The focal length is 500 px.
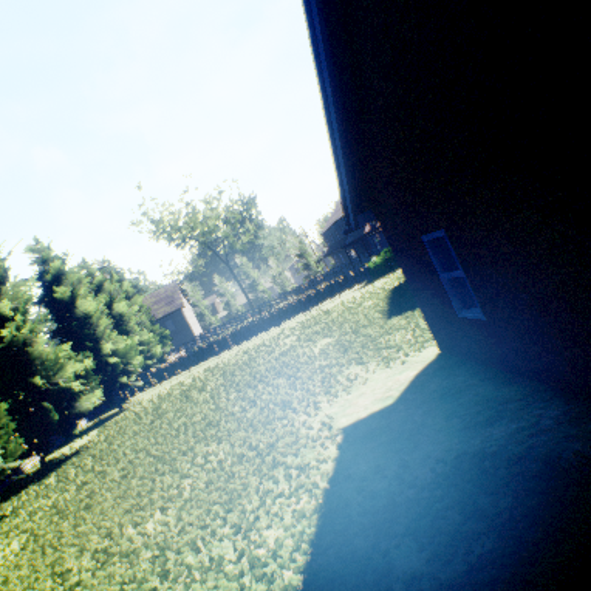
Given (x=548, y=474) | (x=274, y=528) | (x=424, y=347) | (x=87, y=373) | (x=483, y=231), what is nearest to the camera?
(x=548, y=474)

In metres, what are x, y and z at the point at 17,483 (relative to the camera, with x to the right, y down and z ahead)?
(-12.01, 8.18, 20.13)

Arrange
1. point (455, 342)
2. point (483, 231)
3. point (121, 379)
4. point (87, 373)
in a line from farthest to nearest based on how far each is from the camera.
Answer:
point (121, 379) → point (87, 373) → point (455, 342) → point (483, 231)

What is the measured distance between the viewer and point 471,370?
912 centimetres

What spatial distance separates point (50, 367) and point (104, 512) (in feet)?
42.1

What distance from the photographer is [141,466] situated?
13.0 meters

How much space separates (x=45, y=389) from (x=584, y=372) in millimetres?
22716

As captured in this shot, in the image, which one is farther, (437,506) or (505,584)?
(437,506)

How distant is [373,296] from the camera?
2621 cm

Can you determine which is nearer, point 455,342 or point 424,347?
point 455,342

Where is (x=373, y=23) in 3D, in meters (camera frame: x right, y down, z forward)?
(1.05, -3.69, 7.15)

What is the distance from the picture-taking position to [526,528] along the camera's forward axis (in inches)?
167

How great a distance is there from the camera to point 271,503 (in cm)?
711

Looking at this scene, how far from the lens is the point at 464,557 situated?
4.23m

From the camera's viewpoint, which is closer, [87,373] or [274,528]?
[274,528]

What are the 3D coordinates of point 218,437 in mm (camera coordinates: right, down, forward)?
(-1936, 3591, 12104)

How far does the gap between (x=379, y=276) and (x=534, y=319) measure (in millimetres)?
29232

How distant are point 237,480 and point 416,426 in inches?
131

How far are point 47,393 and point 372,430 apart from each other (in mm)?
19542

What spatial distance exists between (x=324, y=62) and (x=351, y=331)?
11641 millimetres

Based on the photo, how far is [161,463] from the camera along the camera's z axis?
40.5ft

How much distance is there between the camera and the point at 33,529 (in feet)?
38.2

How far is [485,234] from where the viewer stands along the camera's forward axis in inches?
271
